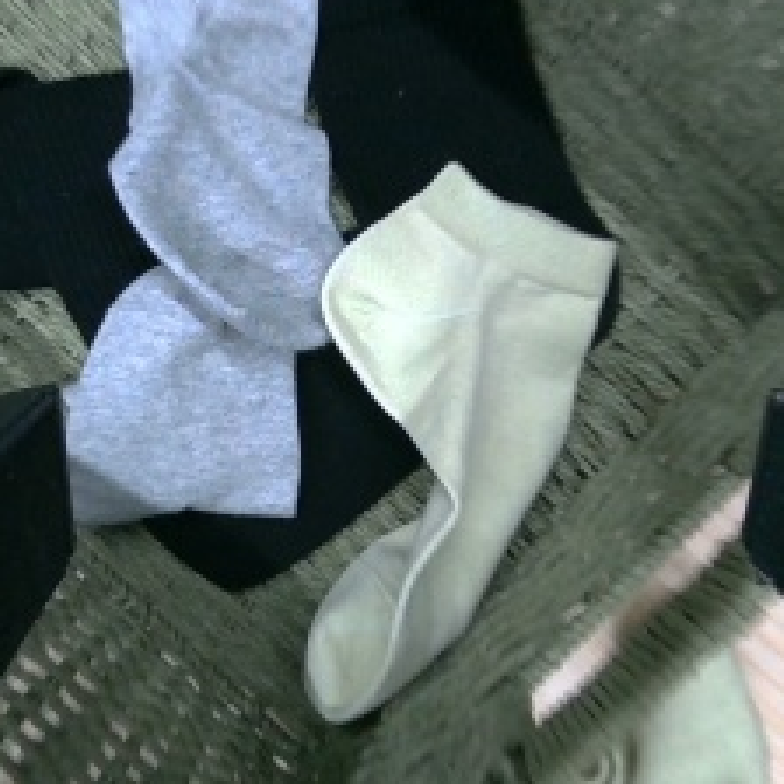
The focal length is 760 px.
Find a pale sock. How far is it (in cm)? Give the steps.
Pixel: (463, 292)
Edges: (342, 718), (492, 193)
Size in pixels = √((492 − 342)² + (718 − 193)²) = 546 px
Physical size ≈ 16.3 cm
Distance = focal length × physical size / size in pixels = 760 × 16.3 / 546 = 22.7 cm
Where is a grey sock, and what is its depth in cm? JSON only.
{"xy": [180, 400], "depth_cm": 23.7}
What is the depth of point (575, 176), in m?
0.253
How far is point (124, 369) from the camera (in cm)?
23.5
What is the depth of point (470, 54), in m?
0.247
